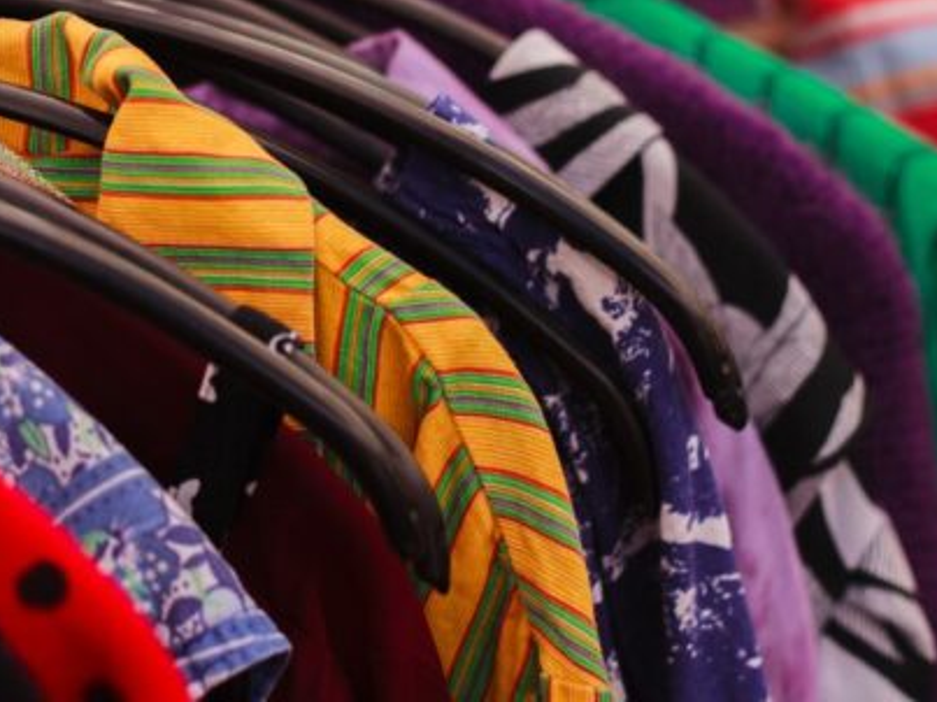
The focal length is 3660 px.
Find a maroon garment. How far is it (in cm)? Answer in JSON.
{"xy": [154, 424], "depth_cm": 95.0}
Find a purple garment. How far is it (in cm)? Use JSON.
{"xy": [724, 442], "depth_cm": 103.9}
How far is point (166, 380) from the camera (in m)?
0.95
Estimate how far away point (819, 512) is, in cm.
109.4
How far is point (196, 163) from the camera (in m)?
0.94
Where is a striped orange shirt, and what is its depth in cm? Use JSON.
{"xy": [219, 245], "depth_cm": 94.3}
